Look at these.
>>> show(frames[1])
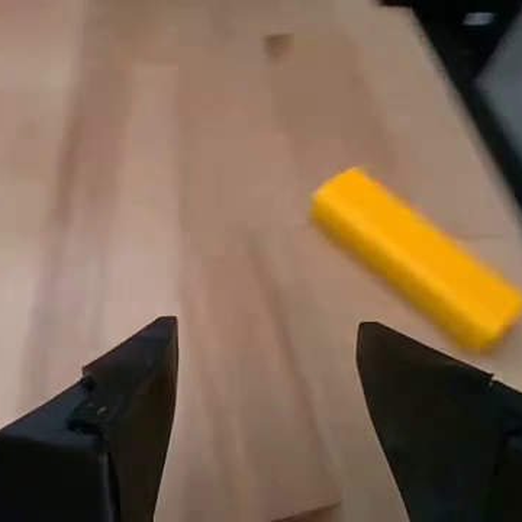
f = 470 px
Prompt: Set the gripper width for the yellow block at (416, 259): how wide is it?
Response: Roughly 2.6 cm.

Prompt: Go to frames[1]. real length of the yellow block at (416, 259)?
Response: Roughly 8.0 cm.

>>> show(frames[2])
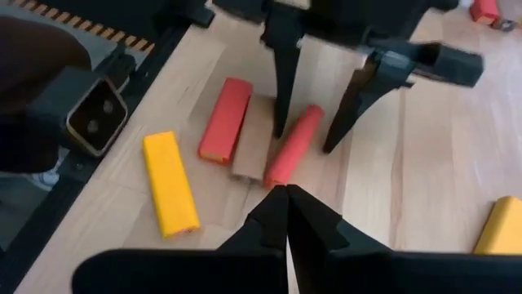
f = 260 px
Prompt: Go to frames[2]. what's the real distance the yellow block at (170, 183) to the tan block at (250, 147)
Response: Roughly 6.3 cm.

